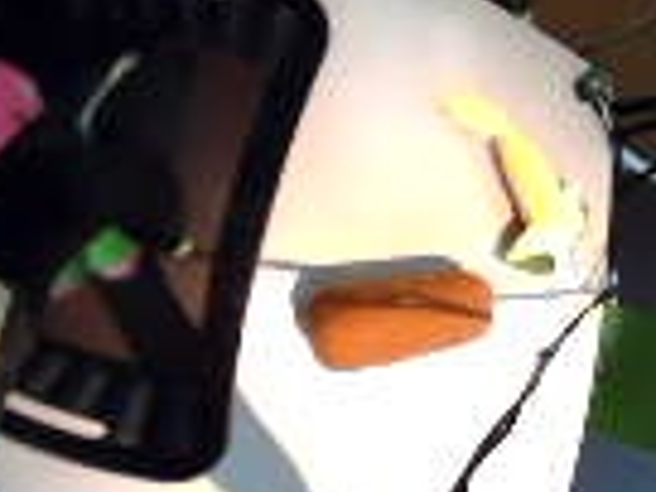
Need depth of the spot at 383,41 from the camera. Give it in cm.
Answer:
38.8 cm
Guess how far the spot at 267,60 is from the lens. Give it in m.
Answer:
0.345 m
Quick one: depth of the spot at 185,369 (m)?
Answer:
0.321 m
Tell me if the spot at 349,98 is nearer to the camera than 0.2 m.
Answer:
no
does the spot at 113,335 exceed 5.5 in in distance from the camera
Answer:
yes
